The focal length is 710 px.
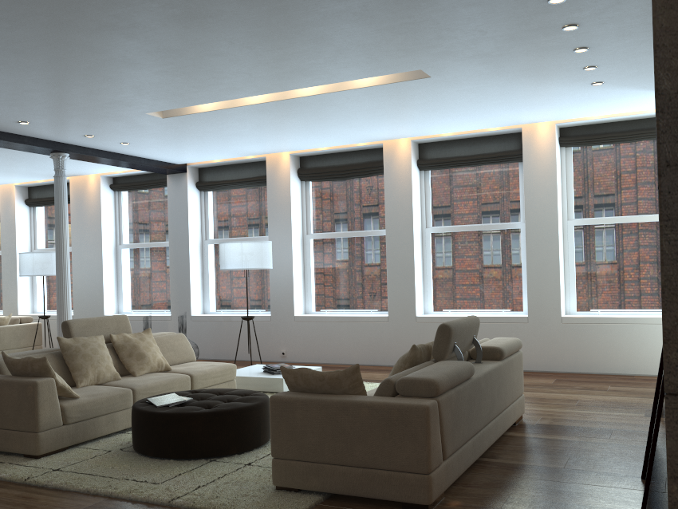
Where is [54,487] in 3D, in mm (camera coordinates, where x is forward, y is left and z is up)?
(4425, 1795, -1468)

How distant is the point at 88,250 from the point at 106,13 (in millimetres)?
7978

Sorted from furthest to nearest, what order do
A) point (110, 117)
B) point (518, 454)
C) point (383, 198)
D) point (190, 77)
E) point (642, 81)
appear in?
1. point (383, 198)
2. point (110, 117)
3. point (642, 81)
4. point (190, 77)
5. point (518, 454)

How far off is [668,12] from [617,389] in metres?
6.36

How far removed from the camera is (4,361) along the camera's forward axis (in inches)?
212

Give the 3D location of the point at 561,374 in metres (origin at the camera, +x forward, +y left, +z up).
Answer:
(8.39, -2.64, -1.42)

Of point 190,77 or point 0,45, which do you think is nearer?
point 0,45

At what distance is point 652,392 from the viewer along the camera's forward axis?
23.4 feet

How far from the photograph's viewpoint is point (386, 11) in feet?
15.2

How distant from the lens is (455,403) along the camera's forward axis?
4245 millimetres

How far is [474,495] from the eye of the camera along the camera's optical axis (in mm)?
4069

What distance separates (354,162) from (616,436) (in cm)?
570

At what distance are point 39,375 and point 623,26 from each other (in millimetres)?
4958

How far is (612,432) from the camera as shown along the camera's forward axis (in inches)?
217

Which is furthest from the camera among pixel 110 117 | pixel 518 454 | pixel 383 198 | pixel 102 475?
pixel 383 198

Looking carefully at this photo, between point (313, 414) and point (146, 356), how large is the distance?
10.1 feet

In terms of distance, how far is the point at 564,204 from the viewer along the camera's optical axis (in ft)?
29.0

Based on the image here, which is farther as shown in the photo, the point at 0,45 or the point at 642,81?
the point at 642,81

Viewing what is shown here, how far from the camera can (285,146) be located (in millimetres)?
9519

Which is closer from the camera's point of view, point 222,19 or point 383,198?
point 222,19

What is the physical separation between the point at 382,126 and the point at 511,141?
1.83m

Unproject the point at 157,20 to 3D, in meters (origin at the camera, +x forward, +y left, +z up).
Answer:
(4.65, 1.19, 1.53)

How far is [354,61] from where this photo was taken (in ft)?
18.7
